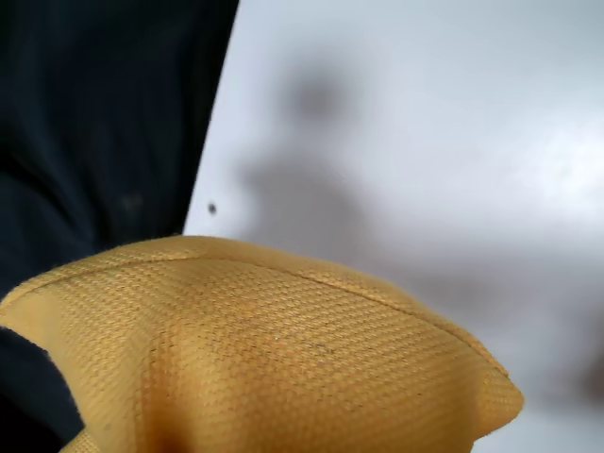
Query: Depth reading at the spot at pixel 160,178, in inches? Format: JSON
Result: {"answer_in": 15}
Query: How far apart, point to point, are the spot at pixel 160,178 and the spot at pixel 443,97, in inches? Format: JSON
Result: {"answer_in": 12}
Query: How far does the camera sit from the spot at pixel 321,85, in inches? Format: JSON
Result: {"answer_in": 8}
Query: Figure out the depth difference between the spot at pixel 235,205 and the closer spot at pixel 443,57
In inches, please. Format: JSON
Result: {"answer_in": 3}
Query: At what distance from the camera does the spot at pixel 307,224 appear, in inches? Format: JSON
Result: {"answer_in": 10}
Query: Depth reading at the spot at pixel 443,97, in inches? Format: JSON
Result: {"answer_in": 7}
